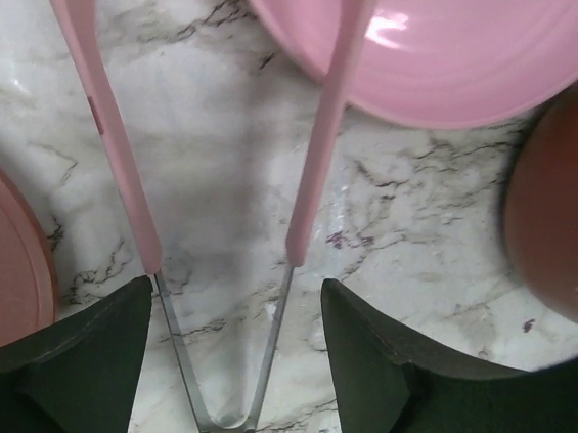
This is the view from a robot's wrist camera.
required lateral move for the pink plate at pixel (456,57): right
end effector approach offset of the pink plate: 8.8 cm
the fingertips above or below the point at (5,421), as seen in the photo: above
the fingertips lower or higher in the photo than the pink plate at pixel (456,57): lower
